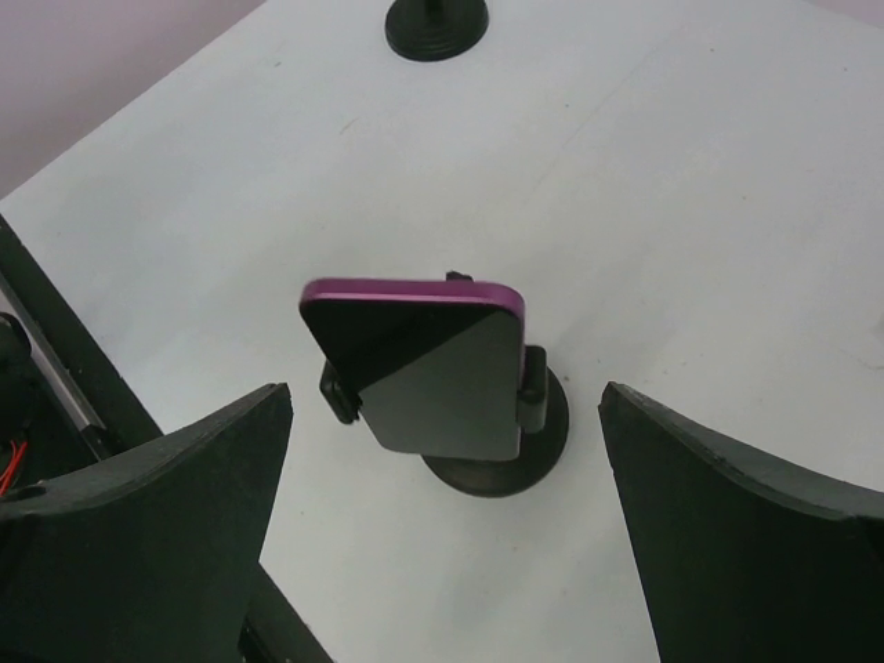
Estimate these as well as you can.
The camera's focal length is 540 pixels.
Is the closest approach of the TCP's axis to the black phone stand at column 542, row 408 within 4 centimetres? Nope.
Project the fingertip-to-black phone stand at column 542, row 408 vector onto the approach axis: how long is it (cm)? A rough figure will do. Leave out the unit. 3
